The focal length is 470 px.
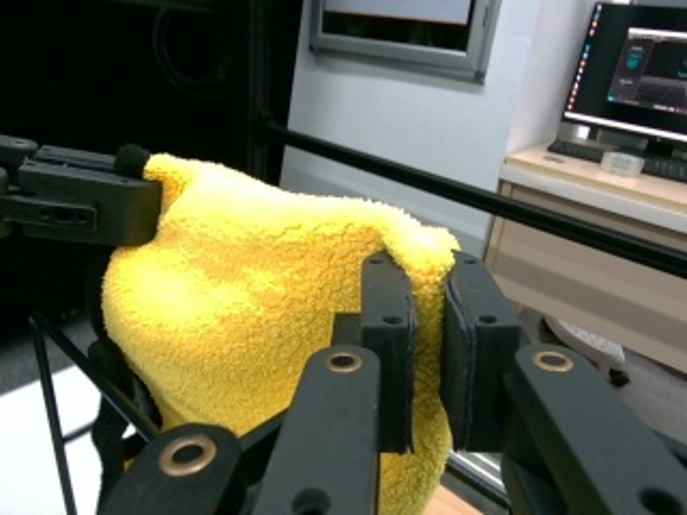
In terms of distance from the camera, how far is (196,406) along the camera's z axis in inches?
6.23

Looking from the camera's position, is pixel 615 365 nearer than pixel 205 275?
No

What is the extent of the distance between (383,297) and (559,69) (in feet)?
5.000

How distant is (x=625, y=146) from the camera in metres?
1.475

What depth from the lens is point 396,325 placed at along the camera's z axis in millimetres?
77

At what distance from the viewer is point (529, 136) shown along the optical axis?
1346mm

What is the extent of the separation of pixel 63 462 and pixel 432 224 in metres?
1.318

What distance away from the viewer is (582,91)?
145.0 centimetres

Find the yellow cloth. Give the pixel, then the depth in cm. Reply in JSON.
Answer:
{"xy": [245, 312], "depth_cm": 14.8}

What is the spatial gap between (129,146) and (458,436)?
0.144 meters

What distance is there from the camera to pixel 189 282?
16.4cm

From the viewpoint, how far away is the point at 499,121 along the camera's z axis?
1.226m

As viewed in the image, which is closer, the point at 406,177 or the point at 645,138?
the point at 406,177

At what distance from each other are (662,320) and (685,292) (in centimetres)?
9.5

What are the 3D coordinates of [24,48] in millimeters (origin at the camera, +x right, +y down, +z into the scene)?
(-723, -477, 1110)

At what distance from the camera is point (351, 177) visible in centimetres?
164.1

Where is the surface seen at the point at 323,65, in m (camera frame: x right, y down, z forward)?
(-0.065, -0.640, 1.558)

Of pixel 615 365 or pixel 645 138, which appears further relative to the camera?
pixel 615 365
